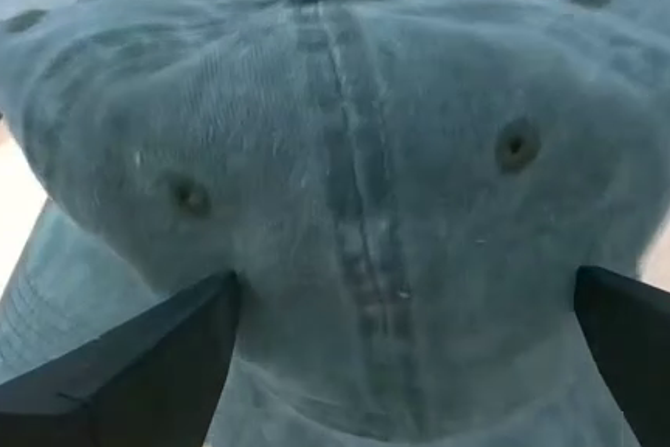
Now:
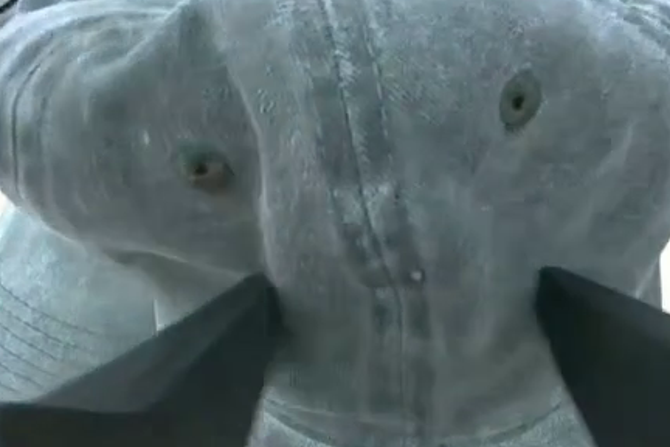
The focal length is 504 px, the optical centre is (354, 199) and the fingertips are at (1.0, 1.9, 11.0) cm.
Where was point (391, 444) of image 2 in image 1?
[394, 424]
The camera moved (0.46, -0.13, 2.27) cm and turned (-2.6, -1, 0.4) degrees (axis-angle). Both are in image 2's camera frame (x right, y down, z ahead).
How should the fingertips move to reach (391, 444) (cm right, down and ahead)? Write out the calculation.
In image 1: (394, 424)
Lens distortion: small
Without the rotation = (394, 424) rotated by (2.6, 1, -0.4) degrees = (403, 397)
Parallax in y = 397 - 444 = -47 px
Pixels from centre = 397 - 199 = 198 px
Depth = (focal length * move down - pixels from centre * move ahead) / parallax = (504 * (-0.13) - 198 * 2.27) / (-47) = (-65.52 - 449.46) / (-47) = -514.98 / (-47) = 11.0 cm
Right of the camera = (x - centre x) * depth / focal length = (391 - 354) * 11.0 / 504 = 0.8 cm
Down from the camera = (y - centre y) * depth / focal length = (444 - 199) * 11.0 / 504 = 5.3 cm
Offset = (right, down, depth) - fingertips = (0.8, 5.3, 11.0) - (1.0, 1.9, 11.0) = (-0.2, 3.4, 0.0) cm
Between the fingers? no
